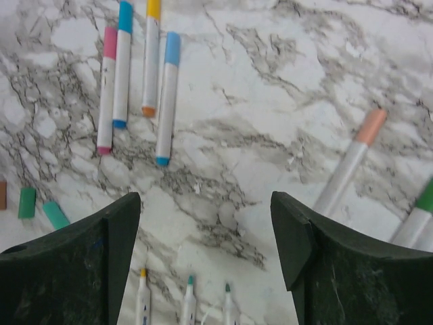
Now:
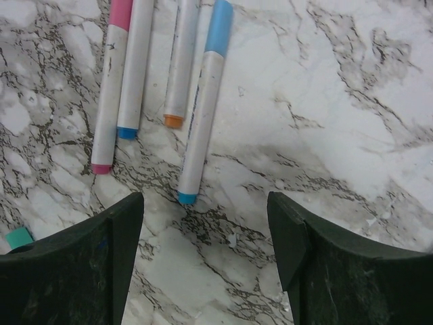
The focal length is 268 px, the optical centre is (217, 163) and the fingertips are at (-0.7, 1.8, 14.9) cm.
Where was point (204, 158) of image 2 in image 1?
[171, 134]
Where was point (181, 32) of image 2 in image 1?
[147, 54]
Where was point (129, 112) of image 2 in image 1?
[119, 109]
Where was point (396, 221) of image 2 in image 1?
[307, 157]
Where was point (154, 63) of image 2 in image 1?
[133, 77]
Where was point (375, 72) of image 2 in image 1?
[276, 61]
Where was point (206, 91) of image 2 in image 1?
[166, 88]
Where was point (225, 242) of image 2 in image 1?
[192, 191]
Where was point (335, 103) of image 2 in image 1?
[253, 84]
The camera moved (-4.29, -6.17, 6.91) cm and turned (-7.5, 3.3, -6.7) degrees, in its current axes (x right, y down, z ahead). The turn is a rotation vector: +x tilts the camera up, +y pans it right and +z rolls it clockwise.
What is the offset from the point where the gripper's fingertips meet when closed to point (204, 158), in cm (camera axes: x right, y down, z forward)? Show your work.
In image 1: (171, 134)
Lens distortion: small
With the camera's turn undone = (171, 134) rotated by (7.5, -3.3, 6.7) degrees = (160, 91)
Disparity in y = 91 − 158 = -67 px
Pixels from centre = 91 − 163 = -72 px
Depth = (focal length × move down − pixels from centre × move ahead) ÷ disparity = (268 × (-6.17) − (-72) × 6.91) ÷ (-67) = (-1653.56 − (-497.52)) ÷ (-67) = -1156.04 ÷ (-67) = 17.3 cm
Right of the camera = (x − centre x) × depth ÷ focal length = (204 − 217) × 17.3 ÷ 268 = -0.8 cm
Down from the camera = (y − centre y) × depth ÷ focal length = (158 − 163) × 17.3 ÷ 268 = -0.3 cm
From the fingertips = (right, down, depth) − fingertips = (-0.8, -0.3, 17.3) − (-0.7, 1.8, 14.9) = (-0.1, -2.1, 2.4) cm
Between the fingers? no
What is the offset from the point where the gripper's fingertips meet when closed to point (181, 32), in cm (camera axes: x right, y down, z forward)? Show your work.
In image 1: (147, 54)
Lens distortion: small
With the camera's turn undone = (147, 54) rotated by (7.5, -3.3, 6.7) degrees = (141, -1)
Disparity in x = 141 − 181 = -40 px
Pixels from centre = 141 − 217 = -76 px
Depth = (focal length × move right − pixels from centre × move ahead) ÷ disparity = (268 × (-4.29) − (-76) × 6.91) ÷ (-40) = (-1149.72 − (-525.16)) ÷ (-40) = -624.56 ÷ (-40) = 15.6 cm
Right of the camera = (x − centre x) × depth ÷ focal length = (181 − 217) × 15.6 ÷ 268 = -2.1 cm
Down from the camera = (y − centre y) × depth ÷ focal length = (32 − 163) × 15.6 ÷ 268 = -7.6 cm
From the fingertips = (right, down, depth) − fingertips = (-2.1, -7.6, 15.6) − (-0.7, 1.8, 14.9) = (-1.4, -9.4, 0.7) cm
Between the fingers? no
